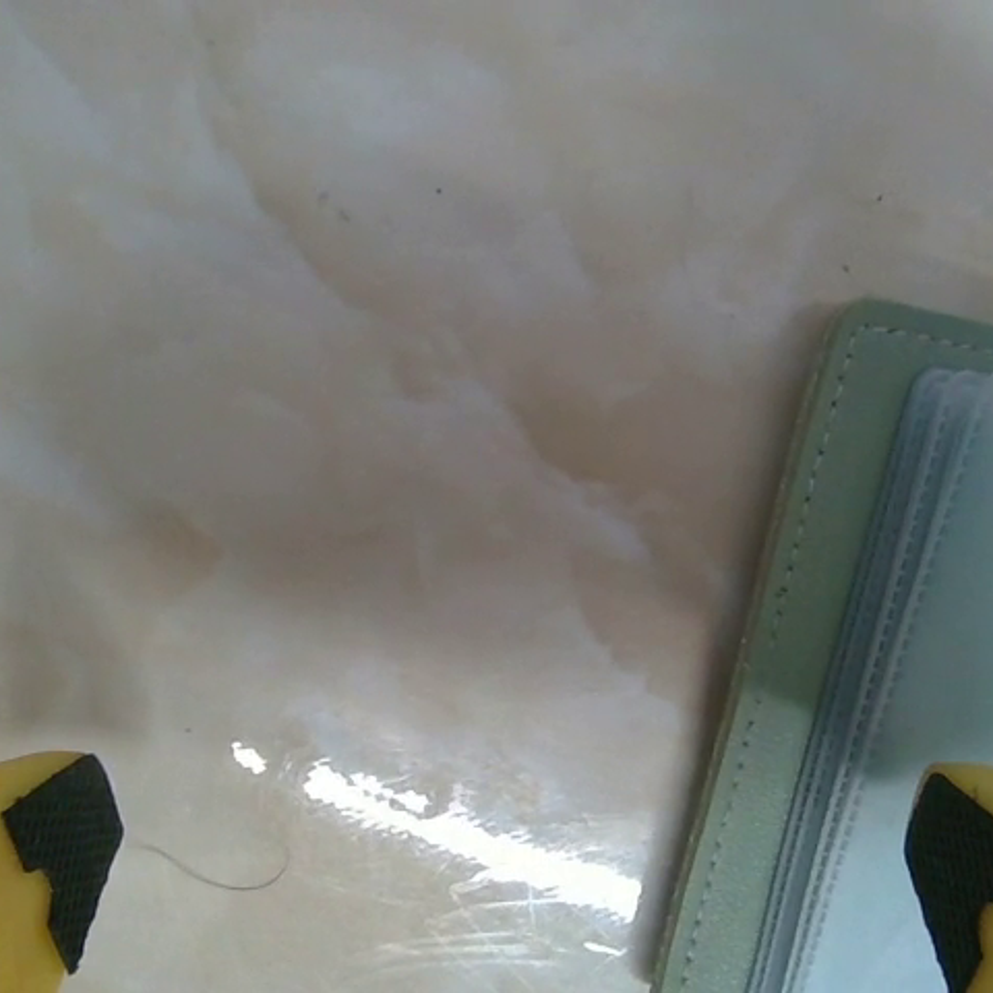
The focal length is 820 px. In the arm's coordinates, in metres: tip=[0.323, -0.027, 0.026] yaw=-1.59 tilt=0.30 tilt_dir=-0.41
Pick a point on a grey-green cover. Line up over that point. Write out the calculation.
Grey-green cover: pixel (880, 346)
Where the gripper would land: (494, 737)
Error right in the image ≈ 0.048 m
Error up in the image ≈ 0.052 m
Image right, in the arm's axes = (cos(yaw), sin(yaw)) = (cos(-1.59), sin(-1.59)) = (-0.019, -1.000)
Image up, in the arm's axes = (-sin(yaw), cos(yaw)) = (1.000, -0.019)
Move = error right * image right + error up * image up = 0.048 * (-0.019, -1.000) + 0.052 * (1.000, -0.019) = (0.051, -0.049) m
New position = tip + move = (0.323, -0.027) + (0.051, -0.049) = (0.374, -0.076) m
Length of the move = sqrt(0.051^2 + (-0.049)^2) = 0.071 m
Already lined up (within 0.02 m)? 0.071 >= 0.02, so no
